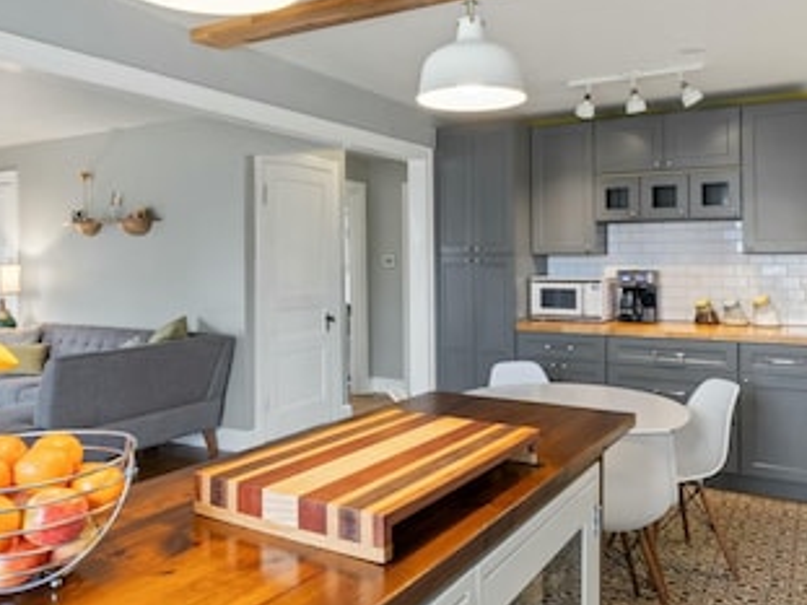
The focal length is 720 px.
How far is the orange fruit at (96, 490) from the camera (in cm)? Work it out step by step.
Edges: (72, 484), (125, 484)
Real span ≈ 6.7 cm
Span in pixels = 125 - 72 = 53 px
Depth = focal length · real span / span in pixels = 720 · 6.7 / 53 = 91.0 cm
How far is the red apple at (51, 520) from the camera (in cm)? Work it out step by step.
Edges: (22, 516), (89, 516)
Real span ≈ 7.9 cm
Span in pixels = 89 - 22 = 67 px
Depth = focal length · real span / span in pixels = 720 · 7.9 / 67 = 84.9 cm
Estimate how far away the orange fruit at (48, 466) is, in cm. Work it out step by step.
Edges: (13, 469), (80, 459)
Real span ≈ 8.3 cm
Span in pixels = √((80 - 13)² + (469 - 459)²) = 68 px
Depth = focal length · real span / span in pixels = 720 · 8.3 / 68 = 87.9 cm
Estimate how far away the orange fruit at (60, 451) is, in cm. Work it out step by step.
Edges: (36, 440), (82, 462)
Real span ≈ 6.7 cm
Span in pixels = √((82 - 36)² + (462 - 440)²) = 51 px
Depth = focal length · real span / span in pixels = 720 · 6.7 / 51 = 94.6 cm
